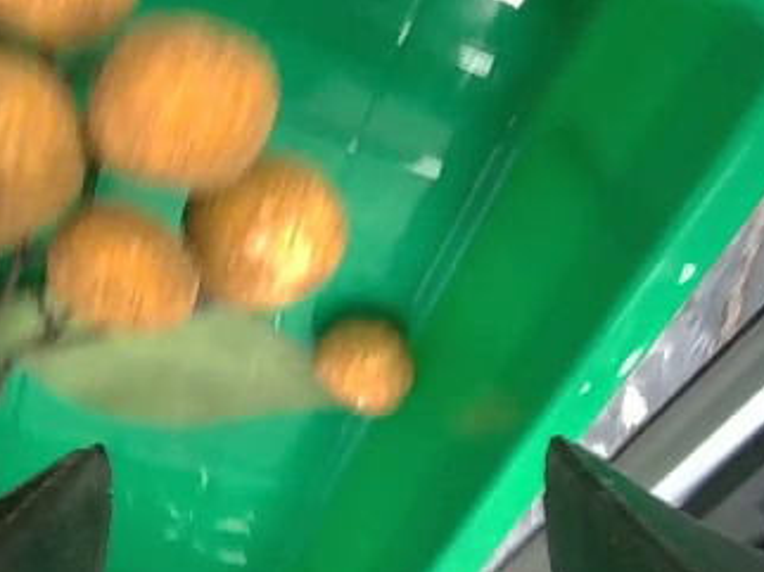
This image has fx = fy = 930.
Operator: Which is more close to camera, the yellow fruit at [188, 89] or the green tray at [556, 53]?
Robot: yellow fruit
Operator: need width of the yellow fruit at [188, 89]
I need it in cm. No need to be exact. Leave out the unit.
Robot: 2
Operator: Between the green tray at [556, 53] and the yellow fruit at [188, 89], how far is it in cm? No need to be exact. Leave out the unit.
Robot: 10
